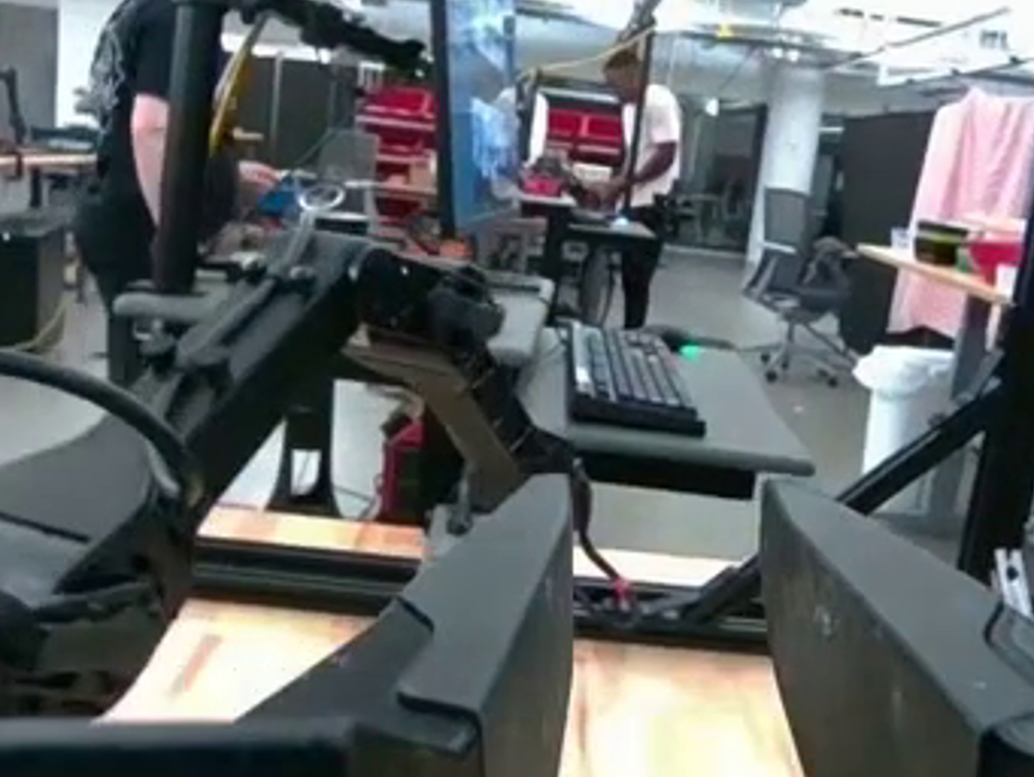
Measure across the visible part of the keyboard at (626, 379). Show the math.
Actual size: about 14.7 cm
Edge pixels: (570, 373), (684, 386)
Apparent size = sqrt((684 - 570)^2 + (386 - 373)^2) = 115 px
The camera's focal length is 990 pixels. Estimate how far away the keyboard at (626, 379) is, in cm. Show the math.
Depth = focal length * actual size / apparent size = 990 * 14.7 / 115 = 126.5 cm
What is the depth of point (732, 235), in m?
5.376
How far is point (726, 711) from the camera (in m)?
0.672
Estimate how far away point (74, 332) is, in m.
4.219
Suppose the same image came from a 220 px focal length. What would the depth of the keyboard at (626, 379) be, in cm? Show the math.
Depth = focal length * actual size / apparent size = 220 * 14.7 / 115 = 28.1 cm
